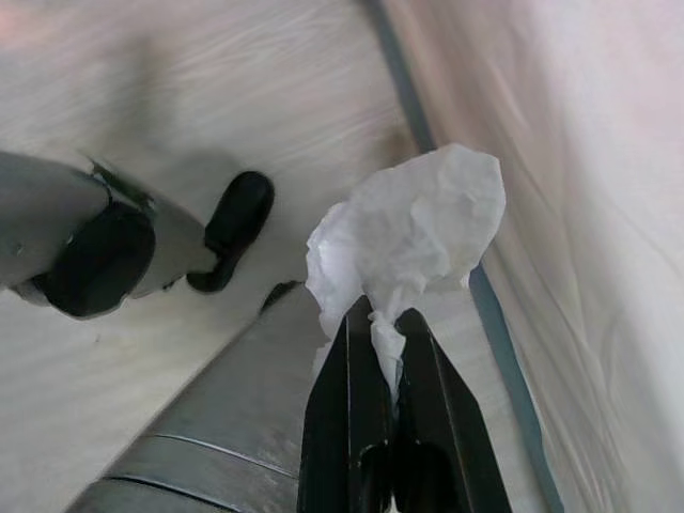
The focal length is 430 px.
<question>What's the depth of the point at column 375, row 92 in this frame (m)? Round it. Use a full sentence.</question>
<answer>From the lens, the point at column 375, row 92 is about 0.60 m away.</answer>
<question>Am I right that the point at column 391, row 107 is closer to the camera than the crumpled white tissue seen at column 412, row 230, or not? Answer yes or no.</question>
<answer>no</answer>
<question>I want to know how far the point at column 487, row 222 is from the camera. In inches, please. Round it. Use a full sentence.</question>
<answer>The distance from the camera to the point at column 487, row 222 is 4 in.</answer>
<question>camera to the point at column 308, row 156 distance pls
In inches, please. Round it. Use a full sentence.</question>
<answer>Relative to the camera, the point at column 308, row 156 sits at a depth of 24 in.</answer>
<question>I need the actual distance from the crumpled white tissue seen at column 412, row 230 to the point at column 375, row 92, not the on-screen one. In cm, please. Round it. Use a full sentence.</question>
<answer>The distance from the crumpled white tissue seen at column 412, row 230 to the point at column 375, row 92 is 55 cm.</answer>
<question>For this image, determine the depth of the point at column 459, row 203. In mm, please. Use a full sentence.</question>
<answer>The point at column 459, row 203 is at a depth of 99 mm.</answer>
